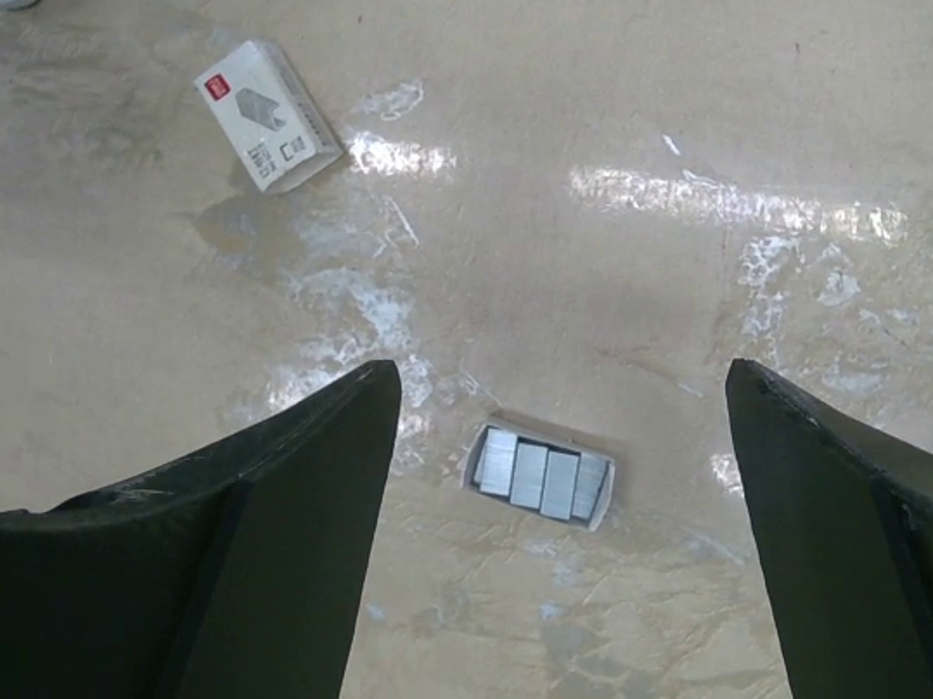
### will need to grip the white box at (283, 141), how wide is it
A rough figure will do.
0.04 meters

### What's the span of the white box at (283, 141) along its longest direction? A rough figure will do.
0.06 meters

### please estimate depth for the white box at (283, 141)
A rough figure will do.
0.27 meters

